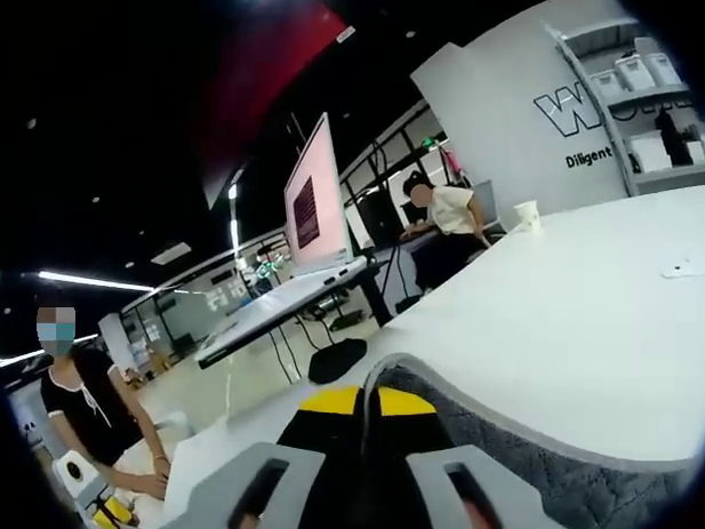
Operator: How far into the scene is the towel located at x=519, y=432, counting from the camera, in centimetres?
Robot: About 10.1 cm
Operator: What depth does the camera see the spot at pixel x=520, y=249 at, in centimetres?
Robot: About 46.9 cm
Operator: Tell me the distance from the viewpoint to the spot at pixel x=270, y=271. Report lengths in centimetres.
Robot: About 390.3 cm
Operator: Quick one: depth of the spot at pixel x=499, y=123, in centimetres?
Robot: About 175.4 cm
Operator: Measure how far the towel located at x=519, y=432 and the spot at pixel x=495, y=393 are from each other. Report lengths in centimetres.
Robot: About 5.0 cm
